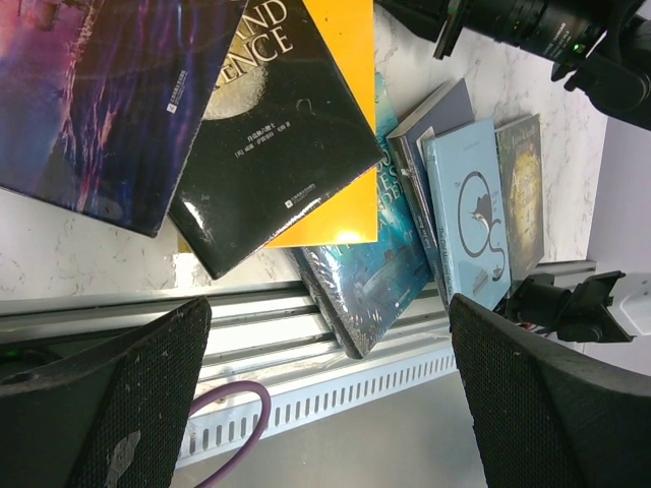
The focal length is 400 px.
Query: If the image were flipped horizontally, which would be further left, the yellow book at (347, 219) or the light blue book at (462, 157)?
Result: the light blue book
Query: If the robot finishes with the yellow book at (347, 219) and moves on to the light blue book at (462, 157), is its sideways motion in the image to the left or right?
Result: right
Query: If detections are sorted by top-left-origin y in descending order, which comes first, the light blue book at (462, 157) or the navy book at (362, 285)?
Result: the navy book
